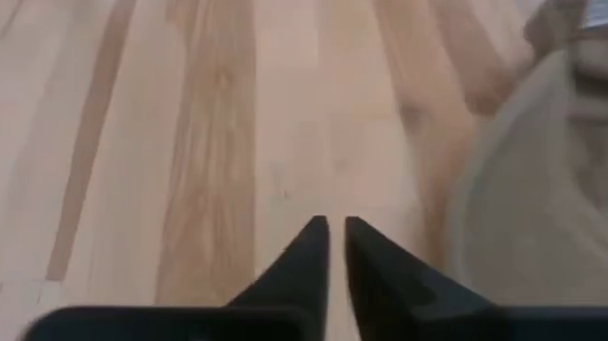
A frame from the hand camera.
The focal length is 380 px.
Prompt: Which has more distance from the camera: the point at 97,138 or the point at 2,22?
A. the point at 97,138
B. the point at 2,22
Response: B. the point at 2,22

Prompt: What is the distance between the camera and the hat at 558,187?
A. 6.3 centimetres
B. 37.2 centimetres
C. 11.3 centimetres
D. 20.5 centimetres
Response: D. 20.5 centimetres

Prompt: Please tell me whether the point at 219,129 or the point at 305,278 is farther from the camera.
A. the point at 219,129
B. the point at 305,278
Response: A. the point at 219,129

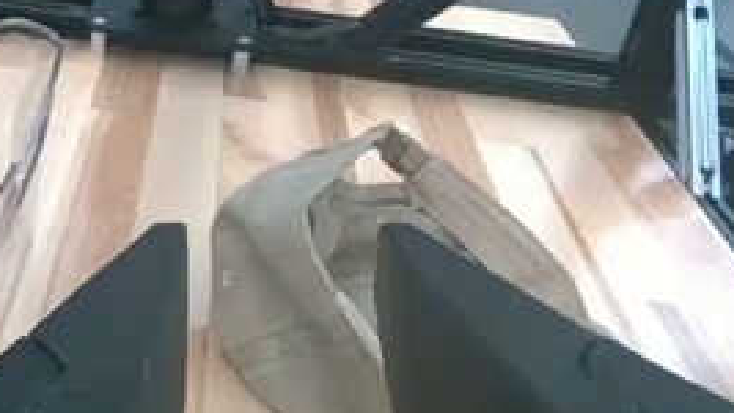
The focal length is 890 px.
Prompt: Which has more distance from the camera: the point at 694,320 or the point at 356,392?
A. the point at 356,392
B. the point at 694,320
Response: B. the point at 694,320

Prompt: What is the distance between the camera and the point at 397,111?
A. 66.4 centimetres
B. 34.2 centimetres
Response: A. 66.4 centimetres

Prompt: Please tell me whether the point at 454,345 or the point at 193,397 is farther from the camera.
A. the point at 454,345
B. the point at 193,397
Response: B. the point at 193,397

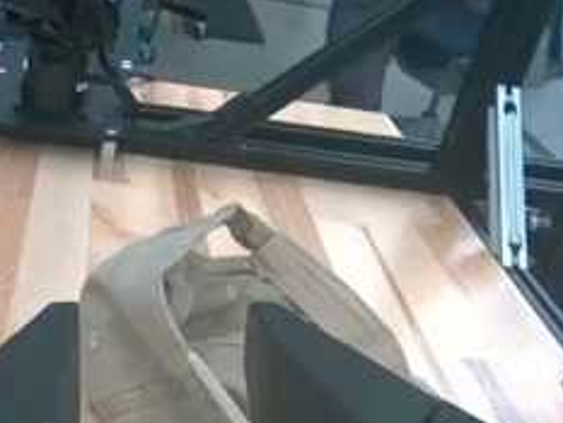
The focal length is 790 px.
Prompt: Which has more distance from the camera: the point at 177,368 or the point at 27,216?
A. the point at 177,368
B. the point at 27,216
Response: B. the point at 27,216

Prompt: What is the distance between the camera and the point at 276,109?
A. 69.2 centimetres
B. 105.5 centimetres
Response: A. 69.2 centimetres

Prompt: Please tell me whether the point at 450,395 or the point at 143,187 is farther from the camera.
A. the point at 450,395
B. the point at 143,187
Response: B. the point at 143,187

